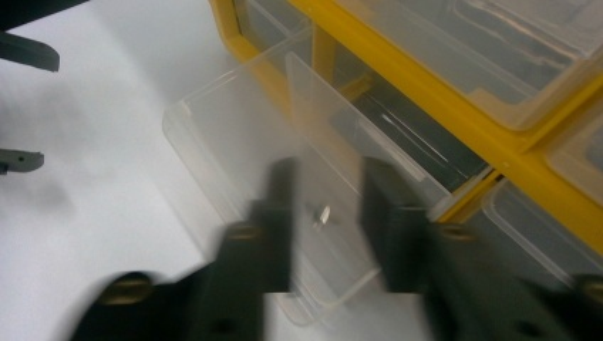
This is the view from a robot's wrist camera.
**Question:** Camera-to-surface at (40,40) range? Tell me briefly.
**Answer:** 32.5 cm.

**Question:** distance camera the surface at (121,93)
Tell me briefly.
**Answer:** About 29.0 cm from the camera.

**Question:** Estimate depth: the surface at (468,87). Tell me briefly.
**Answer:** Looks like 12.2 cm.

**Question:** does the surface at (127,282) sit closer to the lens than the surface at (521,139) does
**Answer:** Yes

